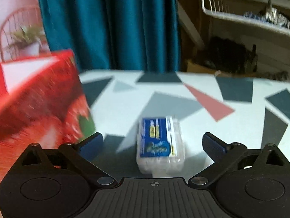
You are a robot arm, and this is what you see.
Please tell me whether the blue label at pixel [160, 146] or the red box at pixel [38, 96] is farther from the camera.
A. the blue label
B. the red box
A
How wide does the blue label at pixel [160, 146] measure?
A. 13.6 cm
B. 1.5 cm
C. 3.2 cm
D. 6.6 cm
C
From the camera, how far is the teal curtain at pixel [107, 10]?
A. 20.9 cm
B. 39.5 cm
B
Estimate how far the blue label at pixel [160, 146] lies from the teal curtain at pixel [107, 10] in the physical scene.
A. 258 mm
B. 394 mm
B
